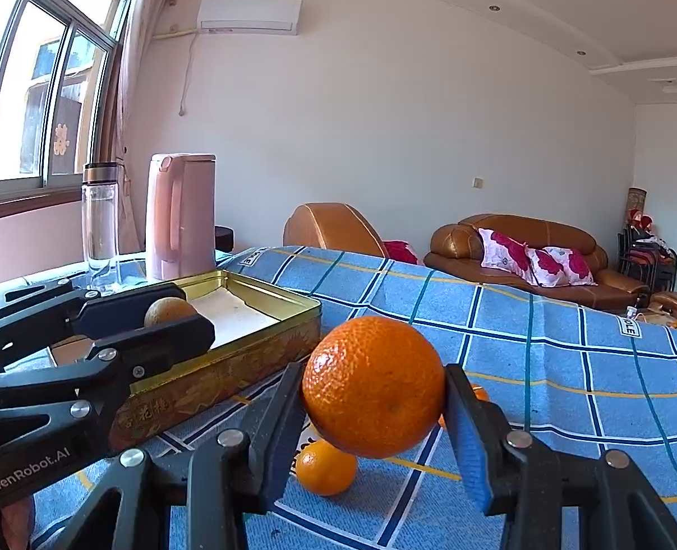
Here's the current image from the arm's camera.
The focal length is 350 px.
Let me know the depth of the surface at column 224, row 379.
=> 0.274 m
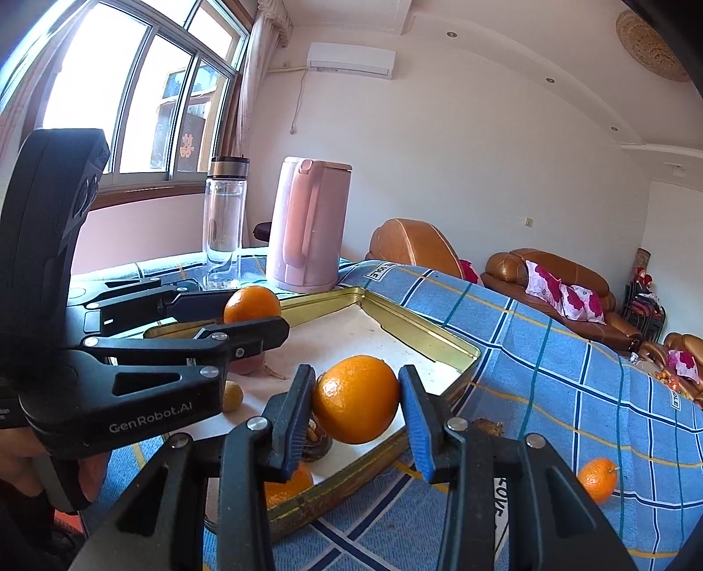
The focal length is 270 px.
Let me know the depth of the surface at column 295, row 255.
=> 0.384 m
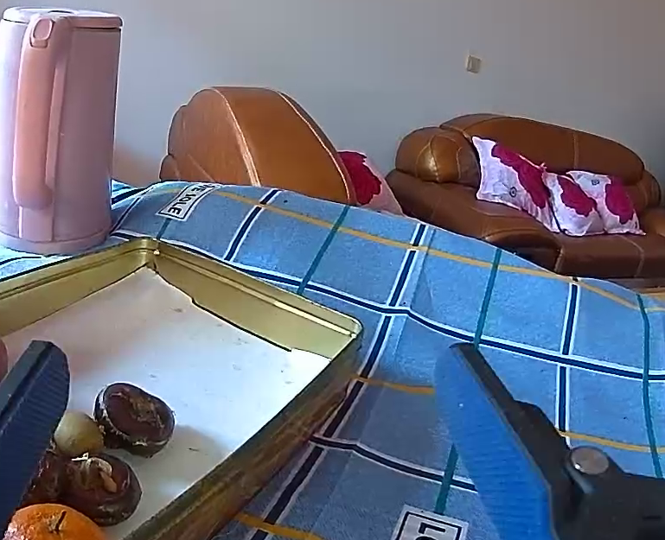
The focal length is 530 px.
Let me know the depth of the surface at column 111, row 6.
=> 2.074 m
